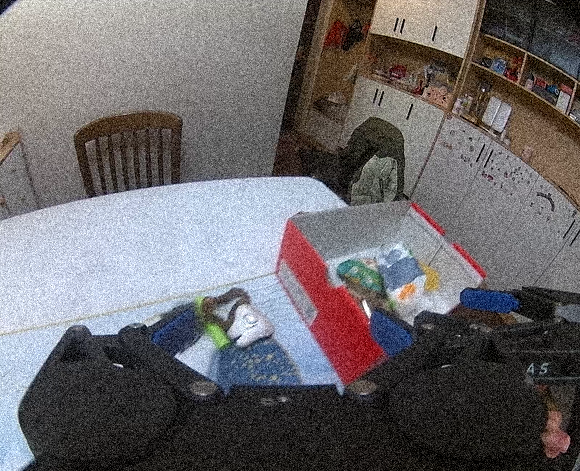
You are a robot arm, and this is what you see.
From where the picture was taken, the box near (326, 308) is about 31.2 cm away.
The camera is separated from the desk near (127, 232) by 42.5 cm.
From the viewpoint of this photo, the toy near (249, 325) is 32.1 cm away.
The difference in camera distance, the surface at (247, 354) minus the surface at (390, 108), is -162.7 cm.
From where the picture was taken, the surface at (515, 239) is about 129.5 cm away.
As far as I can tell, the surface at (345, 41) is 231.8 cm from the camera.
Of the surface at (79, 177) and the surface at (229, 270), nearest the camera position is the surface at (229, 270).
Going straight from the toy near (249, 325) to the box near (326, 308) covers 9.6 cm.
